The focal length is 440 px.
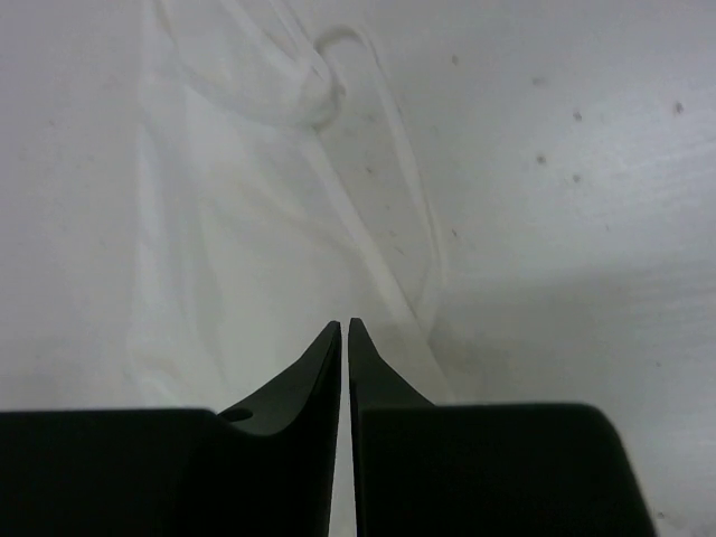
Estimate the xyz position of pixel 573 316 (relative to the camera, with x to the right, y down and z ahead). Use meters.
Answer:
(0.081, 0.016, 0.166)

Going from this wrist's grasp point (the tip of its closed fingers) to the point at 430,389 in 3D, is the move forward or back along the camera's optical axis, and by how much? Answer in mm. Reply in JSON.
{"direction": "forward", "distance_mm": 43}

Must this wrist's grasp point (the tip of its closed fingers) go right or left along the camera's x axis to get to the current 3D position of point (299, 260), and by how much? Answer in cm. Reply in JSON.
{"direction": "left", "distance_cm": 2.5}

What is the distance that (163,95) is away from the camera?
0.839 feet

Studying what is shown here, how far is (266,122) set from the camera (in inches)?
8.80

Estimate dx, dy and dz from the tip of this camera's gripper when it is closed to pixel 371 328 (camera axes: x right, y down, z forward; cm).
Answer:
(1.1, 0.6, 5.4)

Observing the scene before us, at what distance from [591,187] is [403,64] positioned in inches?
3.68

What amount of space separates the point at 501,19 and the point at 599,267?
0.339ft

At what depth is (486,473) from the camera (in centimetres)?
3.1

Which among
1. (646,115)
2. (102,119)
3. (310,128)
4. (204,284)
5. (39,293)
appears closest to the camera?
(646,115)

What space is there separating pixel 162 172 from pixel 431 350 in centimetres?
18.7

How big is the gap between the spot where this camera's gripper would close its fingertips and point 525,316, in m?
0.074

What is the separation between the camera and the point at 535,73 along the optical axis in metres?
0.167

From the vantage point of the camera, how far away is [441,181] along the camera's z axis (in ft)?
0.608

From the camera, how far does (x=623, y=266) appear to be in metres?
0.158

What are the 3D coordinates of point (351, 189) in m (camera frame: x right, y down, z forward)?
(-0.004, -0.038, 0.204)

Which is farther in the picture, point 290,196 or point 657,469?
point 290,196

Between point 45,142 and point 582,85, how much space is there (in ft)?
1.126

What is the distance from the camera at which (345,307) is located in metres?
0.209

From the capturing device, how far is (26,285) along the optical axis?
33.3 cm

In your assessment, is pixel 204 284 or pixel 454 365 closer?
pixel 454 365

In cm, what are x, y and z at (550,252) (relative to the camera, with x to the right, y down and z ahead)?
(7.3, -0.8, 16.8)

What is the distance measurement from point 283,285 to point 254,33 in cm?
13.1

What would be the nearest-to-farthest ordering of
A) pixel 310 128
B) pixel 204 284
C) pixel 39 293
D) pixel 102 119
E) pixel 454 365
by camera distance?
pixel 454 365
pixel 310 128
pixel 204 284
pixel 102 119
pixel 39 293

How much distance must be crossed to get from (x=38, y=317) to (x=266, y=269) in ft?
0.725

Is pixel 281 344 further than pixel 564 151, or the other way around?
pixel 281 344

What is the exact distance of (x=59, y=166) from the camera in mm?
305
